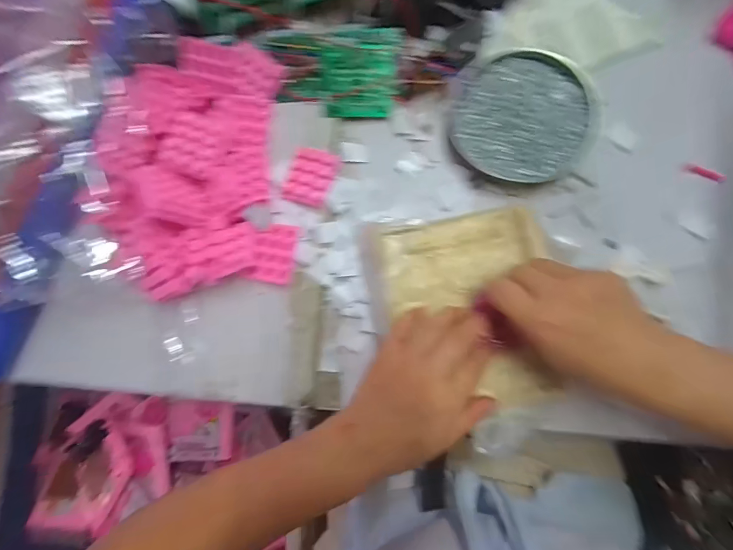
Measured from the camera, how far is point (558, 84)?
0.343m

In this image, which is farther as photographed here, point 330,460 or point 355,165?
point 355,165

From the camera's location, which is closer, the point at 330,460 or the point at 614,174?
the point at 330,460

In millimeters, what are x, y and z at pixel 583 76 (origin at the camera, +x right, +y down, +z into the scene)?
(215, -196, 342)

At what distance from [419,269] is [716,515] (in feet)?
2.290

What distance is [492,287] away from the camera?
0.957 feet

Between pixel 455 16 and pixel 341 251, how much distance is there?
0.903ft

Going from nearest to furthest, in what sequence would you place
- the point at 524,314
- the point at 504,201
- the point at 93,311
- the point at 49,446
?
the point at 524,314 < the point at 504,201 < the point at 93,311 < the point at 49,446

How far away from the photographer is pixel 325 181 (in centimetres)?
36.0

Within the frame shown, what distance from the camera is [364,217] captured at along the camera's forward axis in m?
0.358

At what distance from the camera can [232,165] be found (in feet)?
1.111

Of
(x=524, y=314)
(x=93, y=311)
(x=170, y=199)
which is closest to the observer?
(x=524, y=314)

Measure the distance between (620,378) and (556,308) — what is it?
6.1cm

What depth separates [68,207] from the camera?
37.0 centimetres

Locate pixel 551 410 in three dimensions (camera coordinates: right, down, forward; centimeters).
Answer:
(16.5, 12.0, 30.8)

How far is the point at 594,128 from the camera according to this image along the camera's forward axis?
13.06 inches

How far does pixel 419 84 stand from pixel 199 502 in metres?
0.412

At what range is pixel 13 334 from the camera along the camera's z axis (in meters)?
0.370

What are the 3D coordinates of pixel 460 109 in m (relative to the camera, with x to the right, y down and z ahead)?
(0.097, -0.171, 0.357)

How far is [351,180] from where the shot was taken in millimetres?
364

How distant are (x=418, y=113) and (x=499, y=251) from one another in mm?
169

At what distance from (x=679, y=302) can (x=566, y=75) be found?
244 millimetres

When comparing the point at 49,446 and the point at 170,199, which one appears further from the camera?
the point at 49,446
